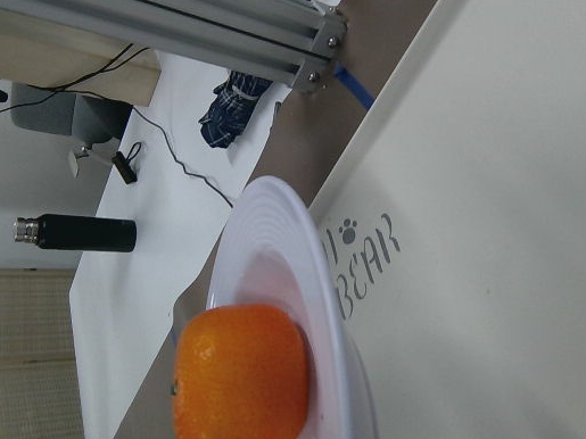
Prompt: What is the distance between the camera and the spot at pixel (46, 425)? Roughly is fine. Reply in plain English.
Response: It's about 173 cm away.

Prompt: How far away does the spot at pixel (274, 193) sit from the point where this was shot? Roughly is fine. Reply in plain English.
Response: Roughly 21 cm from the viewpoint.

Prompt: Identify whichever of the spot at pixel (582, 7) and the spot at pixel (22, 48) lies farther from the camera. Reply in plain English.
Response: Looks like the spot at pixel (22, 48).

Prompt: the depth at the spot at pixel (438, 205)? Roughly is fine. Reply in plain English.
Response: Around 33 cm.

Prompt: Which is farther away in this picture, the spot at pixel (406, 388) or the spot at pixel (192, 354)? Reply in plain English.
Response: The more distant is the spot at pixel (406, 388).

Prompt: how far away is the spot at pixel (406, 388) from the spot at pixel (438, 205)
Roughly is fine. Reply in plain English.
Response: Just about 12 cm.

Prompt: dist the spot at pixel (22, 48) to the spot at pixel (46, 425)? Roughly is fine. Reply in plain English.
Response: Around 132 cm, point to point.

